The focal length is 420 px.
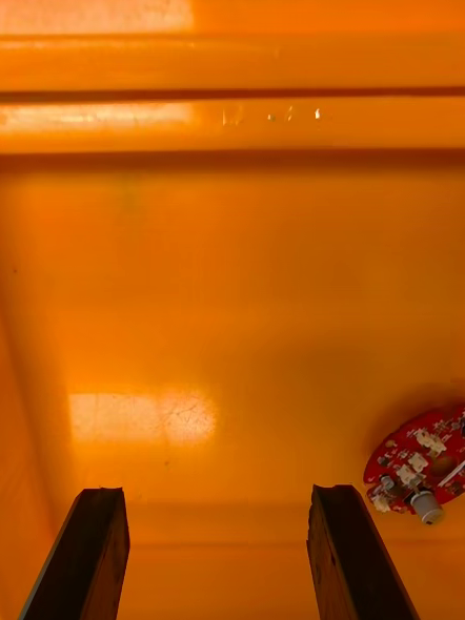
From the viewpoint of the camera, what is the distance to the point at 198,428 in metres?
0.254

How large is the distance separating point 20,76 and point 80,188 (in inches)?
2.93

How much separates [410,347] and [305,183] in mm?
111

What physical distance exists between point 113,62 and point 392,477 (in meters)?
0.265

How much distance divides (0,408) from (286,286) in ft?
0.564

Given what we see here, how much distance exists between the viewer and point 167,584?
0.912 ft

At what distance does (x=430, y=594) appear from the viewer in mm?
281

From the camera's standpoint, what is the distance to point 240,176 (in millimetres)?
195

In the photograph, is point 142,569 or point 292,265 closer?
point 292,265

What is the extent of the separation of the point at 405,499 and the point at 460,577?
0.077 metres

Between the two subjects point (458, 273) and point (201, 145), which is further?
point (458, 273)

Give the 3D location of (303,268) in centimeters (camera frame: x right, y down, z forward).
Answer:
(3.7, -2.1, 21.4)

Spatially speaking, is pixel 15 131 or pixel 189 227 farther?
pixel 189 227

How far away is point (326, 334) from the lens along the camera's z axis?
23.0 centimetres

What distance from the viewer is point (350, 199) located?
200 mm

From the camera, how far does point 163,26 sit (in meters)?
0.172

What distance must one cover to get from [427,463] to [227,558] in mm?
152

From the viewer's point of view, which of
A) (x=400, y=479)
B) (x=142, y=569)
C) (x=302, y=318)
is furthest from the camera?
(x=142, y=569)

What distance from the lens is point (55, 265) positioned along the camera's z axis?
211mm

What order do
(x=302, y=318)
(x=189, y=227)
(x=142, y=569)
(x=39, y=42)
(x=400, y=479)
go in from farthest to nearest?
1. (x=142, y=569)
2. (x=400, y=479)
3. (x=302, y=318)
4. (x=189, y=227)
5. (x=39, y=42)

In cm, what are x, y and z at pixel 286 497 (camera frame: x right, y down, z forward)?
(3.6, 12.6, 27.9)

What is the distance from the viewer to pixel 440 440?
24.8cm

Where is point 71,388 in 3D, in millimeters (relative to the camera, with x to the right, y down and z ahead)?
(-95, 46, 241)
